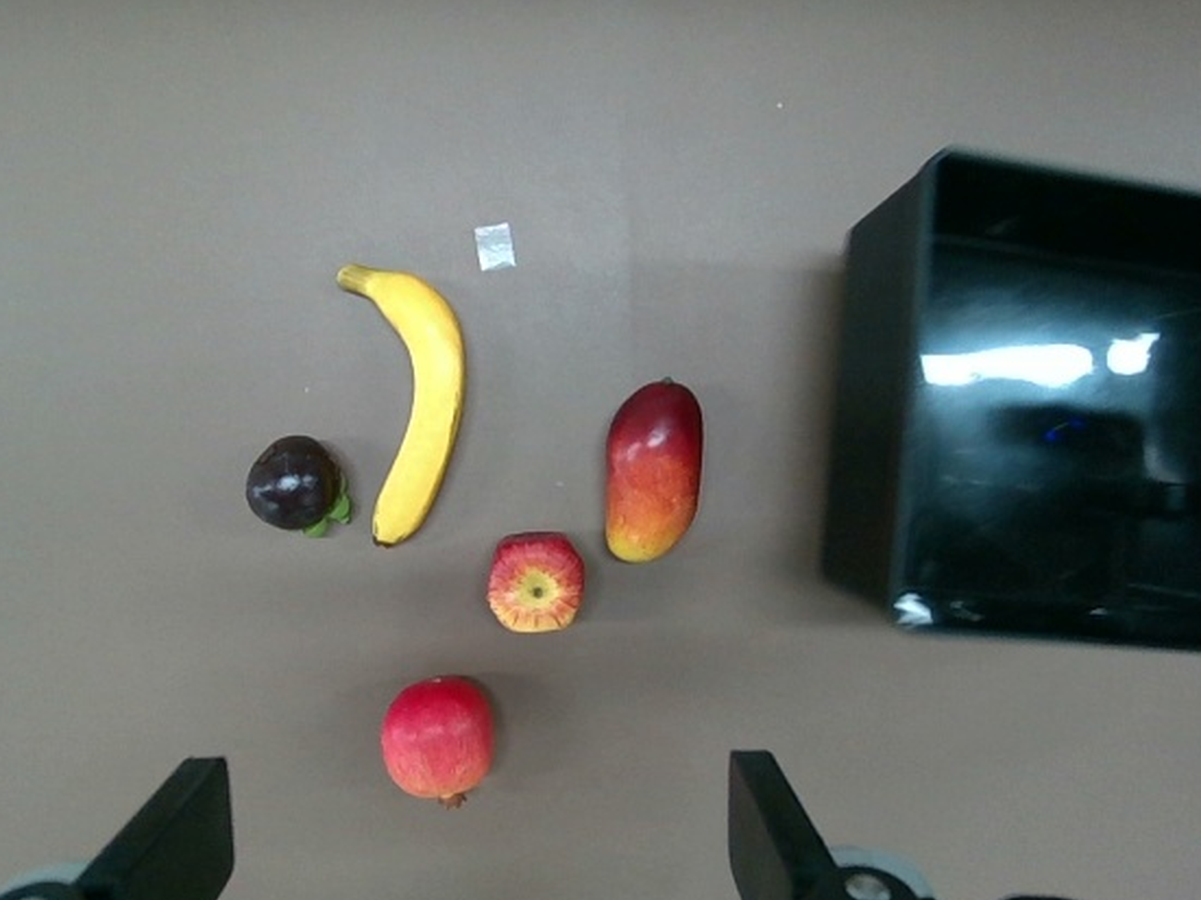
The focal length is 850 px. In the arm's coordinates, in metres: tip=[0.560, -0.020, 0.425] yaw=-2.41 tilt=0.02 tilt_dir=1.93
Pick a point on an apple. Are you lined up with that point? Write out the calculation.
Apple: at (539, 569)
Where the gripper would land: (528, 478)
Gap right in the image ~ 0.008 m
Gap up in the image ~ -0.051 m
Image right, in the arm's axes = (cos(yaw), sin(yaw)) = (cos(-2.41), sin(-2.41)) = (-0.744, -0.668)
Image up, in the arm's axes = (-sin(yaw), cos(yaw)) = (0.668, -0.744)
Move = gap right * image right + gap up * image up = 0.008 * (-0.744, -0.668) + (-0.051) * (0.668, -0.744) = (-0.040, 0.033) m
Goal = tip + move = (0.560, -0.020) + (-0.040, 0.033) = (0.520, 0.013) m
Distance to move = sqrt((-0.040)**2 + 0.033**2) = 0.052 m
Lined up (within 0.02 m)? 0.052 >= 0.02, so no
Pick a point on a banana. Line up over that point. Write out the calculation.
Banana: at (417, 312)
Where the gripper would land: (528, 478)
Gap right in the image ~ -0.071 m
Gap up in the image ~ 0.114 m
Image right, in the arm's axes = (cos(yaw), sin(yaw)) = (cos(-2.41), sin(-2.41)) = (-0.744, -0.668)
Image up, in the arm's axes = (-sin(yaw), cos(yaw)) = (0.668, -0.744)
Move = gap right * image right + gap up * image up = -0.071 * (-0.744, -0.668) + 0.114 * (0.668, -0.744) = (0.129, -0.037) m
Goal = tip + move = (0.560, -0.020) + (0.129, -0.037) = (0.689, -0.057) m
Distance to move = sqrt(0.129**2 + (-0.037)**2) = 0.134 m
Lined up before moving (within 0.02 m)? 0.134 >= 0.02, so no
